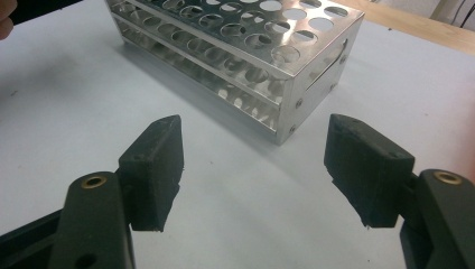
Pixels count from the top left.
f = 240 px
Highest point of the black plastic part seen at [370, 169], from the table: 0.100m.
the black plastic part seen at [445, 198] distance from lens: 0.069m.
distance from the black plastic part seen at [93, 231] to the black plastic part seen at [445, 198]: 0.096m.
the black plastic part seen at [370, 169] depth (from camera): 0.090m.
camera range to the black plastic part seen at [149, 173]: 0.082m.
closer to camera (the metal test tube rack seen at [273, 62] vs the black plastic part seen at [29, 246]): The black plastic part.
